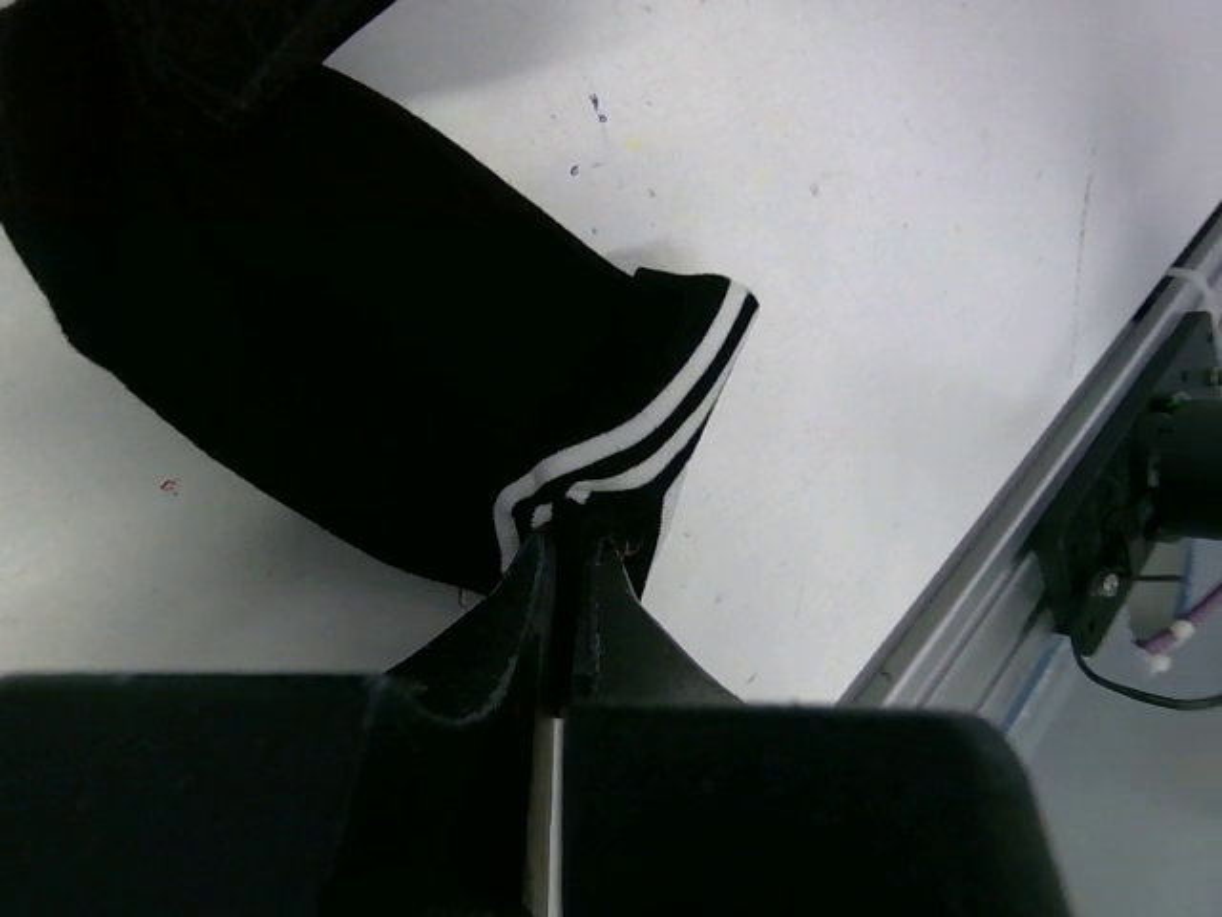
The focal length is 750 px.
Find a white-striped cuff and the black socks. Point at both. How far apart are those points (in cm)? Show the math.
White-striped cuff: at (640, 409), depth ≈ 15.0 cm
Black socks: at (327, 325), depth ≈ 13.2 cm
Offset across the image ≈ 5.8 cm
Depth offset = 15.0 - 13.2 = 1.8 cm
Distance = √(offset across the image² + depth offset²) = √(5.8² + 1.8²) = 6.1 cm
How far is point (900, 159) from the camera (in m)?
0.23
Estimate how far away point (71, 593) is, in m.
0.11
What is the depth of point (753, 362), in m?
0.20
